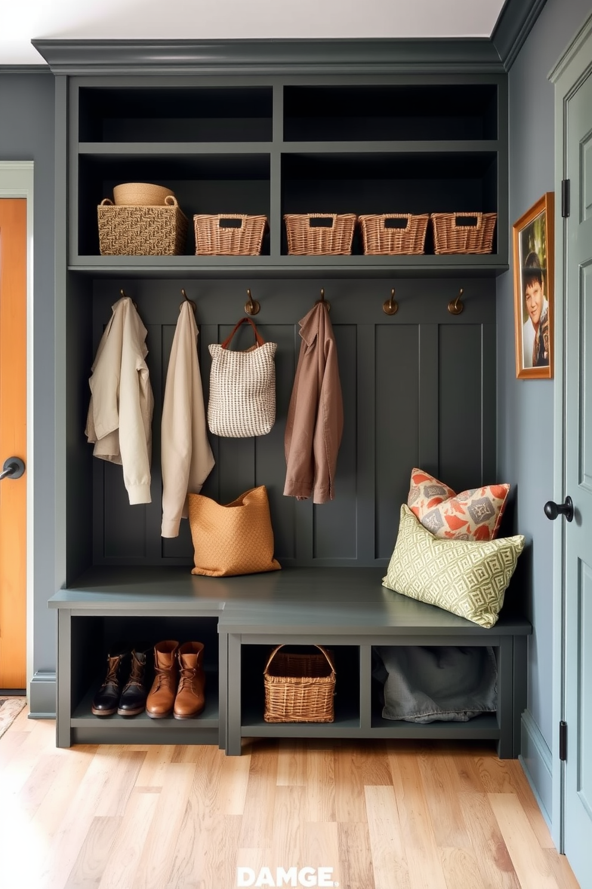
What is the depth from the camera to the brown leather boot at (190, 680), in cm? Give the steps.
Edges: (193, 641), (187, 718)
Physical size across the view: about 27.6 cm
Apparent size = sqrt((193 - 187)^2 + (718 - 641)^2) = 77 px
Focal length: about 720 px
Depth = focal length * physical size / apparent size = 720 * 27.6 / 77 = 258.1 cm
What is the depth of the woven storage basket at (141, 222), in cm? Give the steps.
Edges: (97, 224), (187, 224)
Physical size across the view: about 32.6 cm
Apparent size = 187 - 97 = 90 px
Depth = focal length * physical size / apparent size = 720 * 32.6 / 90 = 260.8 cm
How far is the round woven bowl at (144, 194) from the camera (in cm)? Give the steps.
Edges: (113, 194), (174, 195)
Physical size across the view: about 22.6 cm
Apparent size = sqrt((174 - 113)^2 + (195 - 194)^2) = 61 px
Depth = focal length * physical size / apparent size = 720 * 22.6 / 61 = 266.8 cm
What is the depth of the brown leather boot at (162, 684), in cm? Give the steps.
Edges: (169, 640), (158, 718)
Physical size across the view: about 28.6 cm
Apparent size = sqrt((169 - 158)^2 + (718 - 640)^2) = 79 px
Depth = focal length * physical size / apparent size = 720 * 28.6 / 79 = 260.7 cm
